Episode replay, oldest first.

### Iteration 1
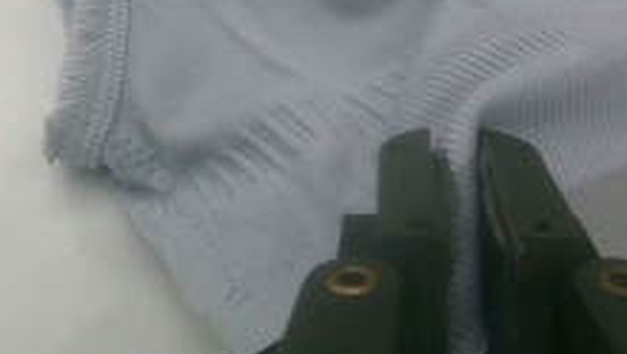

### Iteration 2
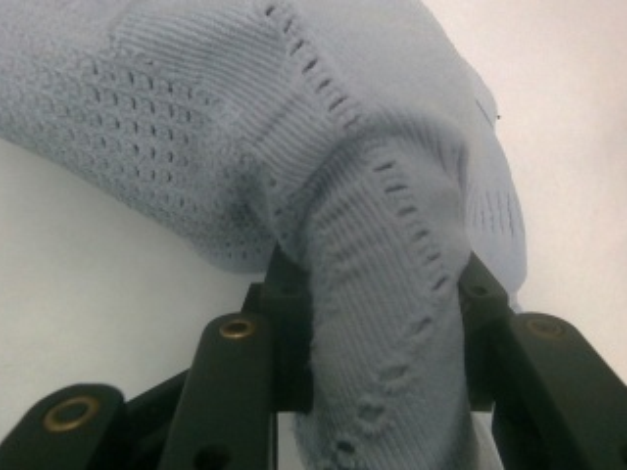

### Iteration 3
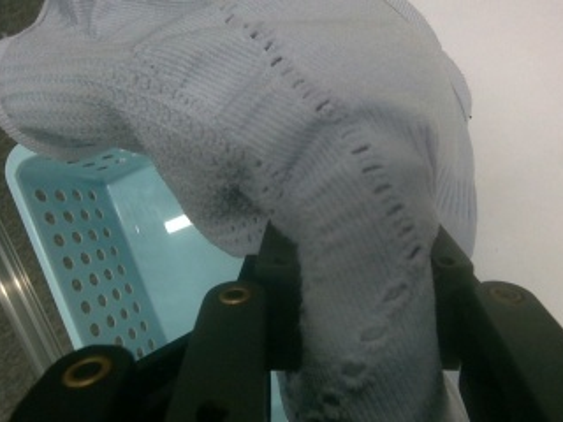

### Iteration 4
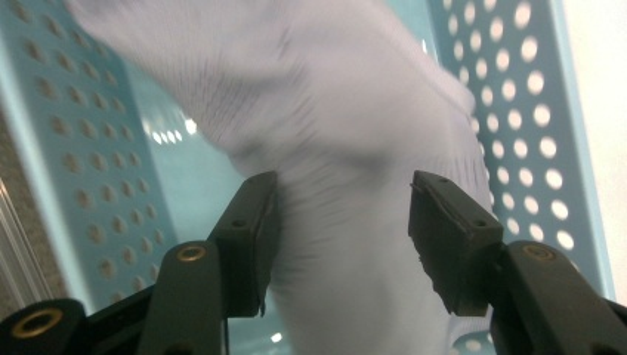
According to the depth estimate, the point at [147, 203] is seven inches from the camera.
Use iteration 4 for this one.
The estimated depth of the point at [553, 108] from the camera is five inches.
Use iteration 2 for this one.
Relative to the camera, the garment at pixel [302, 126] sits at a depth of three inches.
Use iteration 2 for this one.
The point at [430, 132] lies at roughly three inches from the camera.
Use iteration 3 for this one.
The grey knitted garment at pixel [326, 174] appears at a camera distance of three inches.
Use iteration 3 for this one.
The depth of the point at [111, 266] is eleven inches.
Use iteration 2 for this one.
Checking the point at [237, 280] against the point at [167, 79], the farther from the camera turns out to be the point at [237, 280].
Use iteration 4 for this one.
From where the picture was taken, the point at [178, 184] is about eight inches away.
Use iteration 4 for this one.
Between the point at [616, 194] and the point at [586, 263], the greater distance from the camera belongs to the point at [616, 194].
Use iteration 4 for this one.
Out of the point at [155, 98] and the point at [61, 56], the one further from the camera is the point at [155, 98].
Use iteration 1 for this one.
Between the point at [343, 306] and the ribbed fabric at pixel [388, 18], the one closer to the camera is the point at [343, 306].
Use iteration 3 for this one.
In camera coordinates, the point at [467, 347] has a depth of three inches.
